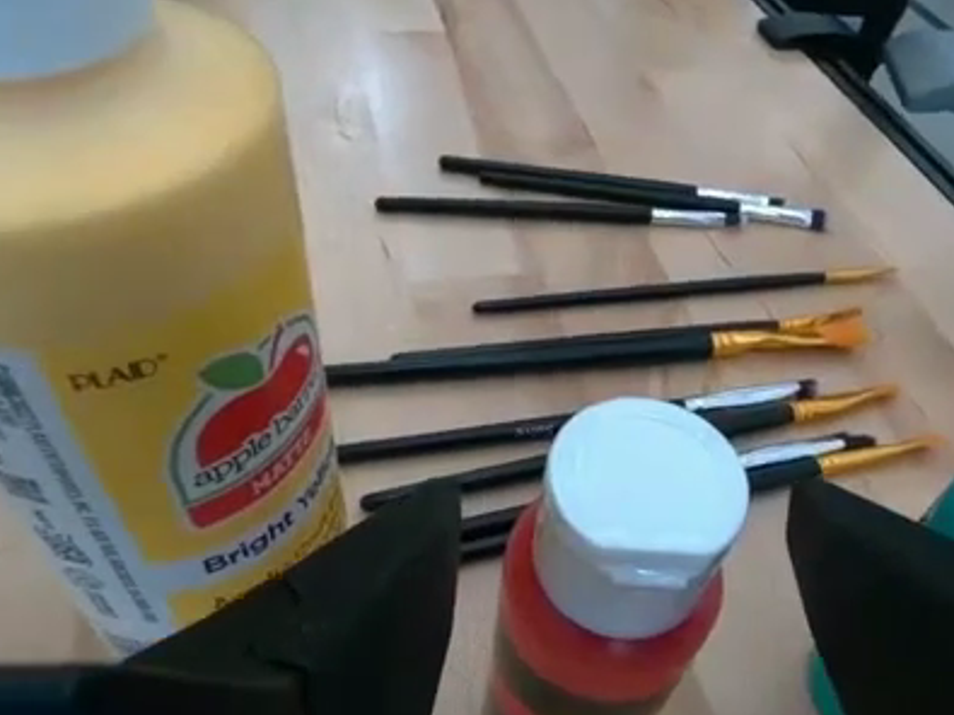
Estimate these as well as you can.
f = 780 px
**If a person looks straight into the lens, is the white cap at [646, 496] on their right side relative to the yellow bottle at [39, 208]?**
no

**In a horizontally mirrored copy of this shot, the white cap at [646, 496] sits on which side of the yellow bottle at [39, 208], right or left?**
left

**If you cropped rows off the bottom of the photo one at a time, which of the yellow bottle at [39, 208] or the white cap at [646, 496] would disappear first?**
the white cap

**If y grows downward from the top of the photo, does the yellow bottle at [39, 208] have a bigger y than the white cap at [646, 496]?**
no

